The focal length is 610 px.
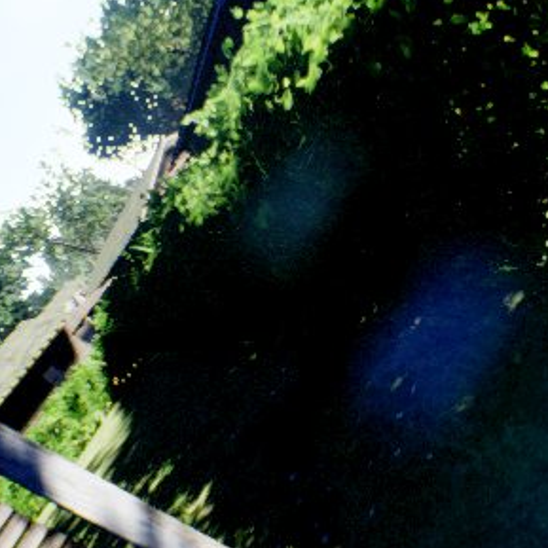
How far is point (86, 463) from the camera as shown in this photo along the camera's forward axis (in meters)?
24.7

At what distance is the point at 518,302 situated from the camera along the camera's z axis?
5095 mm

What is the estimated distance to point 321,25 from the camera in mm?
2870

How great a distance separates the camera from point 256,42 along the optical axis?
338 cm

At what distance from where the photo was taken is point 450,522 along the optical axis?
420 centimetres

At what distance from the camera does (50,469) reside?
3.36 m

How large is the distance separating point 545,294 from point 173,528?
8.15 ft

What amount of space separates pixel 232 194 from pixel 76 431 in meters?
25.8

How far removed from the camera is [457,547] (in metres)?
3.99

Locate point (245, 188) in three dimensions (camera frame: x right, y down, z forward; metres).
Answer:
(-0.20, -0.69, 4.91)

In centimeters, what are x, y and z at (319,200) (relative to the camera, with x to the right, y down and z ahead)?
(38, -58, 474)

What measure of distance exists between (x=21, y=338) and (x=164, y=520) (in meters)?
40.7

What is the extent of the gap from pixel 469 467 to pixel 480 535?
59 cm

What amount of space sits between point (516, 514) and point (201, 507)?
21.0 ft

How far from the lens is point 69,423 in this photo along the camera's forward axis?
28.1 m

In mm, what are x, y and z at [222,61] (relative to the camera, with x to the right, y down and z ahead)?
(-1326, -5893, 17018)

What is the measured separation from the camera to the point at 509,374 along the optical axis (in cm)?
452
